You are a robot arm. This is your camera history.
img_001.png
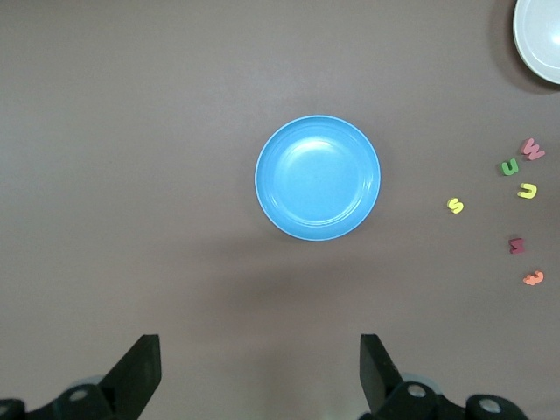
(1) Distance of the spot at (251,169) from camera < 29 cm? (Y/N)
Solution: N.
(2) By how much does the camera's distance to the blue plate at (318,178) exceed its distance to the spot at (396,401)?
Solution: Relative to the camera, the blue plate at (318,178) is deeper than the spot at (396,401) by 45 cm.
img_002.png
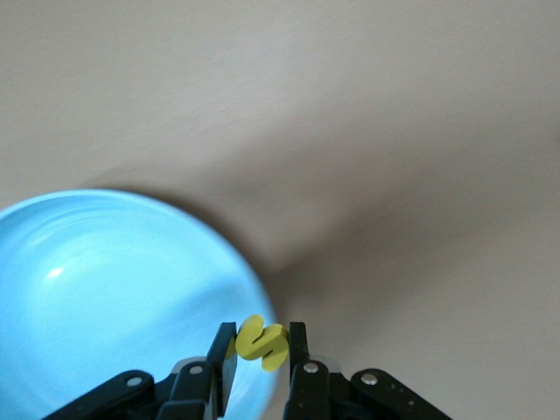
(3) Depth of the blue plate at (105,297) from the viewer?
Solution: The range from the camera to the blue plate at (105,297) is 21 cm.
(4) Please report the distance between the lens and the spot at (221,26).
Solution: The spot at (221,26) lies at roughly 18 cm from the camera.
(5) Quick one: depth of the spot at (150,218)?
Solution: Seen from the camera, the spot at (150,218) lies at a depth of 19 cm.
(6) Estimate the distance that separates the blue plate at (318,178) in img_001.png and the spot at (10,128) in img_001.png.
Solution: The distance of the blue plate at (318,178) in img_001.png from the spot at (10,128) in img_001.png is about 51 cm.
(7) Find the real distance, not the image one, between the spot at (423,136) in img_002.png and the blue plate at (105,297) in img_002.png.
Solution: Between the spot at (423,136) in img_002.png and the blue plate at (105,297) in img_002.png, the distance is 22 cm.
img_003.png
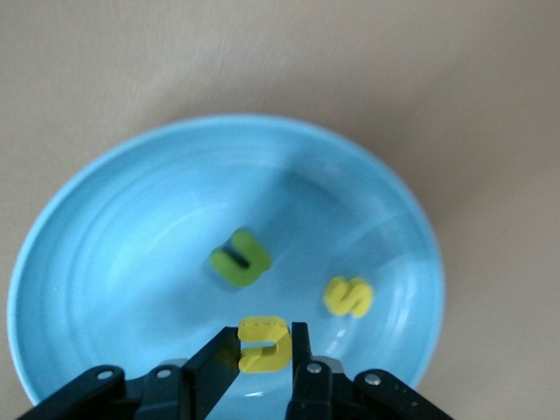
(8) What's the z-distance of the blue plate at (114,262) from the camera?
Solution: The depth at the blue plate at (114,262) is 16 cm.
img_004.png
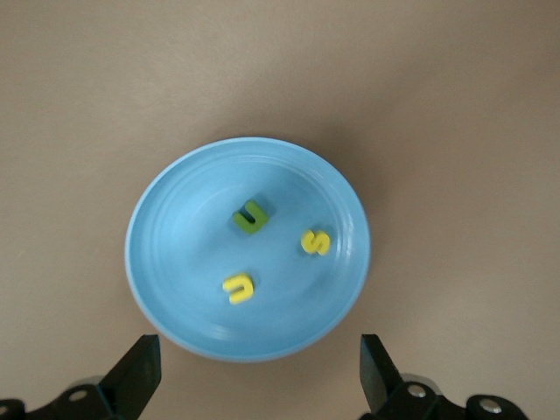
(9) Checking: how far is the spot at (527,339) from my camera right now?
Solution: The depth at the spot at (527,339) is 38 cm.
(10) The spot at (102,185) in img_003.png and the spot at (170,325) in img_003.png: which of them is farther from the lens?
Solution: Of the two, the spot at (102,185) in img_003.png and the spot at (170,325) in img_003.png, the farther is the spot at (170,325) in img_003.png.
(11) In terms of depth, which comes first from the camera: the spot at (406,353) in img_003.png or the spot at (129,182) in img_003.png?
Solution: Of the spot at (406,353) in img_003.png and the spot at (129,182) in img_003.png, the one in front from the camera's view is the spot at (129,182) in img_003.png.
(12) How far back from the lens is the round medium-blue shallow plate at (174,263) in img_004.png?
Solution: The depth of the round medium-blue shallow plate at (174,263) in img_004.png is 29 cm.
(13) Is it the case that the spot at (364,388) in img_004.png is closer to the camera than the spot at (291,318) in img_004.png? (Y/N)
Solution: Y.
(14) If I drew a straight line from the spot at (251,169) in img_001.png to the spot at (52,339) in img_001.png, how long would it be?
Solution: The actual distance between the spot at (251,169) in img_001.png and the spot at (52,339) in img_001.png is close to 48 cm.
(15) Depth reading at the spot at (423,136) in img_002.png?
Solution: The range from the camera to the spot at (423,136) in img_002.png is 20 cm.
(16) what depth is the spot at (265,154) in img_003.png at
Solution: The image puts the spot at (265,154) in img_003.png at a depth of 15 cm.
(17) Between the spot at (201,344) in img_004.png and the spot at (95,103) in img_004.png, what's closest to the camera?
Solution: Of the spot at (201,344) in img_004.png and the spot at (95,103) in img_004.png, the shallower in depth is the spot at (95,103) in img_004.png.
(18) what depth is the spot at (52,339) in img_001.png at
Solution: The camera is separated from the spot at (52,339) in img_001.png by 61 cm.
